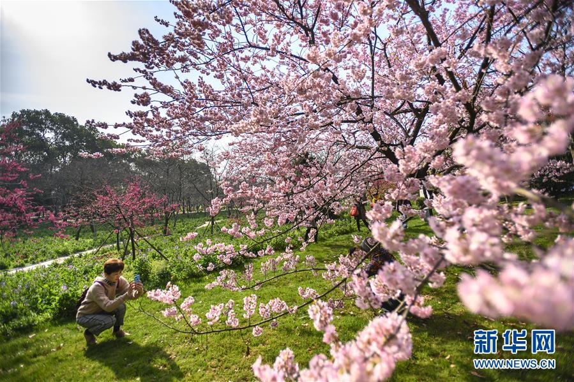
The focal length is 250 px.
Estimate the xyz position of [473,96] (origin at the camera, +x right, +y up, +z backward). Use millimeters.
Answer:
(2015, 1021, -2750)

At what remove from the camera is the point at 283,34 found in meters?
5.49

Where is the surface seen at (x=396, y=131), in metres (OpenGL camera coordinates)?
(3.07, 1.66, -7.11)

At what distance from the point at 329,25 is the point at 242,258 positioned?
7272 mm

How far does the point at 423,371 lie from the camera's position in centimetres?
332

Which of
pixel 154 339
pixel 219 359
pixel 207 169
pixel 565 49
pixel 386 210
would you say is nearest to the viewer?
pixel 386 210

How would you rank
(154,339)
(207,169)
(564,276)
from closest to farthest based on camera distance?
(564,276) → (154,339) → (207,169)

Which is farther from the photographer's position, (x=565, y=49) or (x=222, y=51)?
(x=222, y=51)

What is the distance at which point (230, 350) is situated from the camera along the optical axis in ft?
13.5

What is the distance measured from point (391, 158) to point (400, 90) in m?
1.57

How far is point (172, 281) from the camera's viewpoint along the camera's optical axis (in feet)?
25.2

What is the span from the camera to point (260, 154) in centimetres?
745

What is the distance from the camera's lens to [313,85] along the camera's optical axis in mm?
3389

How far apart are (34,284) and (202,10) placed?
804 cm

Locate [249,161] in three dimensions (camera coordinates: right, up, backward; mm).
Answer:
(-1188, 963, -8164)

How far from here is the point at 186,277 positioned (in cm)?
780

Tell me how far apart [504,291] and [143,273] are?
30.9ft

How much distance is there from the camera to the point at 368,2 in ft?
12.5

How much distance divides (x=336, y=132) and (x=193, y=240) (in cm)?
1207

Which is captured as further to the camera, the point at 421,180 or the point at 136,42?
the point at 136,42

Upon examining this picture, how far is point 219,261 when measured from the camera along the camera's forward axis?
8.11 meters

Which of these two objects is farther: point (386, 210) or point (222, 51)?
point (222, 51)

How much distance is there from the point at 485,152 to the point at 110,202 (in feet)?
43.2
